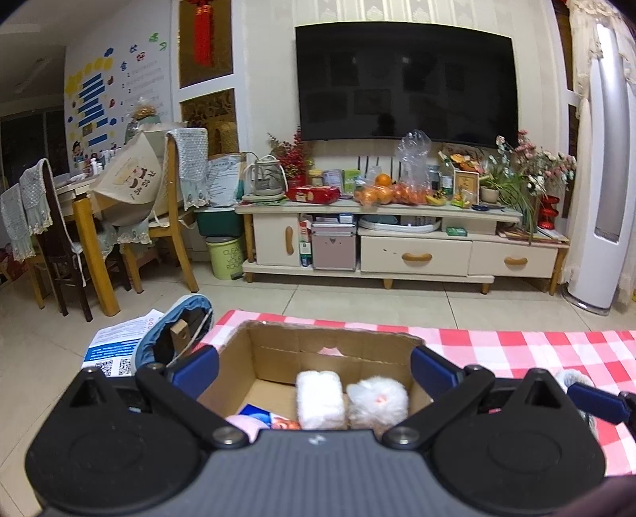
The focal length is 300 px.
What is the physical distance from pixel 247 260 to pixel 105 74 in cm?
191.0

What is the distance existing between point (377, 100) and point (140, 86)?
1.55 metres

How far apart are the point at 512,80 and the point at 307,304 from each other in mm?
1568

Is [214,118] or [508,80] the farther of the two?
[214,118]

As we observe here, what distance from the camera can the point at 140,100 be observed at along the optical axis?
1.30 meters

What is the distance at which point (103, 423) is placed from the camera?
0.173 feet

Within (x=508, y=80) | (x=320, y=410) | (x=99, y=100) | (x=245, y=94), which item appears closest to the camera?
(x=320, y=410)

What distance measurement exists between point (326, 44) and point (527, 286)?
1650mm

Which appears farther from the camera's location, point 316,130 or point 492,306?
point 316,130

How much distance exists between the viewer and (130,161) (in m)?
1.05

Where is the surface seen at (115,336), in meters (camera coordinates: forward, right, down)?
(0.587, -0.484, 0.138)

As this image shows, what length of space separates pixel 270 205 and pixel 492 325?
112.5 centimetres

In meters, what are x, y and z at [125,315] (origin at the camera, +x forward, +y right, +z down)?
(1.294, -0.986, 0.192)

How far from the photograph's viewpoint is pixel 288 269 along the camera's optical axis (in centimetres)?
143.9

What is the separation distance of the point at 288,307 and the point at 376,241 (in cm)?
48.9

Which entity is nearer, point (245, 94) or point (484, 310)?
point (484, 310)

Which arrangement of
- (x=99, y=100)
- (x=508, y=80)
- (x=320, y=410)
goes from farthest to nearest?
(x=99, y=100) → (x=508, y=80) → (x=320, y=410)

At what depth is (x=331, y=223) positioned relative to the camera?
129.8 centimetres

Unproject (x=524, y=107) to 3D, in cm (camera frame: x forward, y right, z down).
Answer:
(108.3, 110.1, -91.0)

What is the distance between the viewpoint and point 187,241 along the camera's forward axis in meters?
1.77

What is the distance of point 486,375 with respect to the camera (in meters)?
0.08

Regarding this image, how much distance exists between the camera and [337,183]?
53.81 inches

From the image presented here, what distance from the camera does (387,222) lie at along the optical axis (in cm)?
131.4
